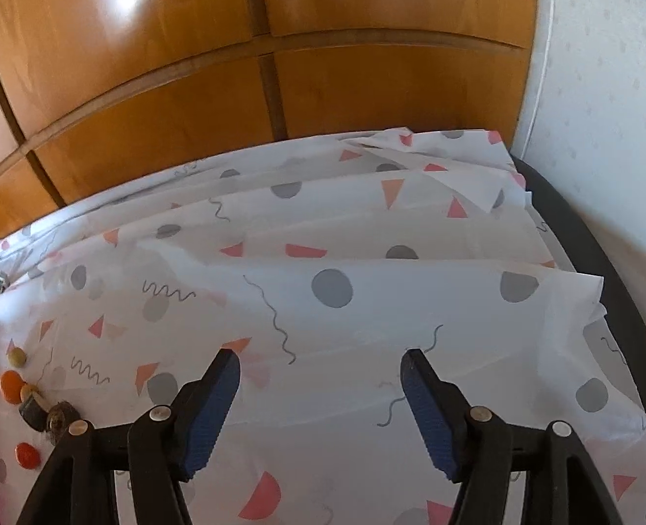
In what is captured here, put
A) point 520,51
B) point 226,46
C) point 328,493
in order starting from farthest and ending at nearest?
point 520,51 > point 226,46 > point 328,493

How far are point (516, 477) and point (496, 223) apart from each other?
242mm

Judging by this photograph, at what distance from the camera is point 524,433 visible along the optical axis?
0.06 meters

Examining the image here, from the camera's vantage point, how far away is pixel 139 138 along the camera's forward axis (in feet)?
1.06

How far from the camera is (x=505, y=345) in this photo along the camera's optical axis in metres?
0.19

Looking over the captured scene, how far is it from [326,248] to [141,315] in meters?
0.19

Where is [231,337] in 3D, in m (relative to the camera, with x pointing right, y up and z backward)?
(-0.074, -0.060, -0.230)

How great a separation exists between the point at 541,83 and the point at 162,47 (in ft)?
1.73

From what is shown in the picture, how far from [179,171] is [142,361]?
0.831 ft

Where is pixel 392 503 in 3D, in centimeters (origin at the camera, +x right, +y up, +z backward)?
(4.5, -15.3, -14.3)

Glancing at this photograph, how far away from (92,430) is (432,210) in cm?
30.8

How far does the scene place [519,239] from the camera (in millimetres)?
270

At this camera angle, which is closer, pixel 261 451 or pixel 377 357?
pixel 261 451

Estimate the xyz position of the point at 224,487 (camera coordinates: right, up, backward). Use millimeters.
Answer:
(-67, -152, -155)

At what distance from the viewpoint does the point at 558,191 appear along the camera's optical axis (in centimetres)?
34.6

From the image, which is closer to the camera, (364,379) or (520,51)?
(364,379)

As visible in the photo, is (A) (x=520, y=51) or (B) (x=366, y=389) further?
(A) (x=520, y=51)

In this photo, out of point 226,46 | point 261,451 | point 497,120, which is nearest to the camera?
point 261,451

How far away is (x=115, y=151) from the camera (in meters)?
0.33

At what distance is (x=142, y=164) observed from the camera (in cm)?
35.2

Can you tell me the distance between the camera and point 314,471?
0.532ft

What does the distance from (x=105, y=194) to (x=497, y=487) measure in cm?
49.3

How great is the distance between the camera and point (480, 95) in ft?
1.15
